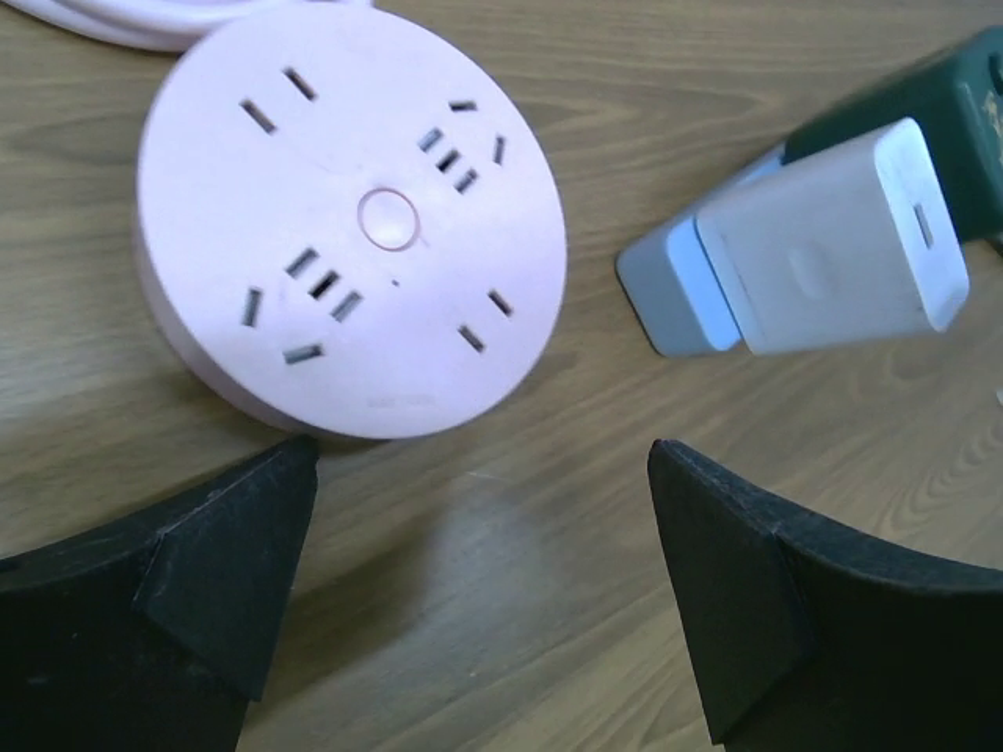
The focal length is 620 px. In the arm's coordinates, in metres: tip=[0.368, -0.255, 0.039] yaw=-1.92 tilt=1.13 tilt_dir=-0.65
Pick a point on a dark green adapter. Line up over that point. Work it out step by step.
Dark green adapter: at (948, 93)
Going straight down, the gripper lands at: (435, 455)
Error right in the picture ≈ 0.126 m
Error up in the picture ≈ 0.104 m
Picture right, in the arm's axes = (cos(yaw), sin(yaw)) = (cos(-1.92), sin(-1.92)) = (-0.342, -0.940)
Picture up, in the arm's axes = (-sin(yaw), cos(yaw)) = (0.940, -0.342)
Move = error right · picture right + error up · picture up = 0.126 · (-0.342, -0.940) + 0.104 · (0.940, -0.342) = (0.055, -0.154) m
Target = tip + move = (0.368, -0.255) + (0.055, -0.154) = (0.423, -0.409) m
Distance to move = √(0.055² + (-0.154)²) = 0.164 m
Lined up before moving (within 0.02 m)? 0.164 ≥ 0.02, so no
